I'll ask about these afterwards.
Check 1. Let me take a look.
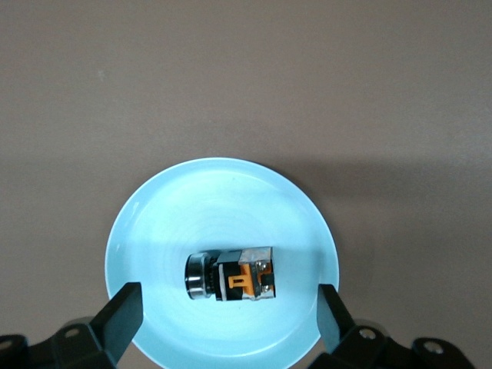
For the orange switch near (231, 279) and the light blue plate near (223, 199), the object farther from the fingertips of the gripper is the light blue plate.
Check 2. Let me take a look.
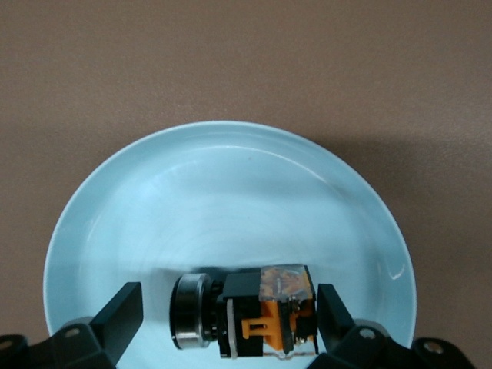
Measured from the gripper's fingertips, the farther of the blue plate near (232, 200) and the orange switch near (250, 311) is the blue plate.
